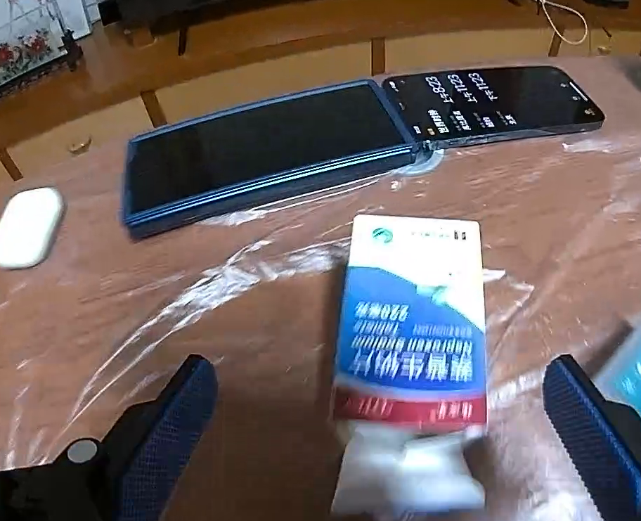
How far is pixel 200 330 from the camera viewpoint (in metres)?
0.18

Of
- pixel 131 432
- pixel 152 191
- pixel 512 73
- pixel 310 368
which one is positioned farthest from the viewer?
pixel 512 73

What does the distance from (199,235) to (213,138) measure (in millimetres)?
56

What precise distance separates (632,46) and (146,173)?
1.62m

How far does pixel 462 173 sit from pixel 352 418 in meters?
0.15

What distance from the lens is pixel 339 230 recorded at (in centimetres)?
20.5

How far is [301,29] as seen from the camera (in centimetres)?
92.2

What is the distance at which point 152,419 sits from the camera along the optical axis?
8.7cm

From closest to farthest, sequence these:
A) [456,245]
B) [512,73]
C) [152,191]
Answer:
[456,245]
[152,191]
[512,73]

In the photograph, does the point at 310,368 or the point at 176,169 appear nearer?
the point at 310,368

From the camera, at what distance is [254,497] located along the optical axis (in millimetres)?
143

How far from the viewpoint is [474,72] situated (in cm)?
26.3

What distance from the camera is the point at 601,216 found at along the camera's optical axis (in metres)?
0.20

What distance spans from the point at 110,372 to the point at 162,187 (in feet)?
0.31

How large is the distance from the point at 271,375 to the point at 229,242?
0.07 meters

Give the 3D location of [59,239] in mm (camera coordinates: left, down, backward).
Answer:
(156, -11, -222)

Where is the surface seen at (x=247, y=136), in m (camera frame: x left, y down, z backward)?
(0.041, -0.067, -0.227)

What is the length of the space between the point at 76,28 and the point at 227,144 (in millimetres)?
1323

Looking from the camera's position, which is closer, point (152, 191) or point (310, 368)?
point (310, 368)

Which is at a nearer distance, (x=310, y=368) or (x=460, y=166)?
(x=310, y=368)

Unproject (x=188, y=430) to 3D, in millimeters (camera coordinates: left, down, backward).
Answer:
(34, 42, -99)

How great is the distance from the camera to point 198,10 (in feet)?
3.44

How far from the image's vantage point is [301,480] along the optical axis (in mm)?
146
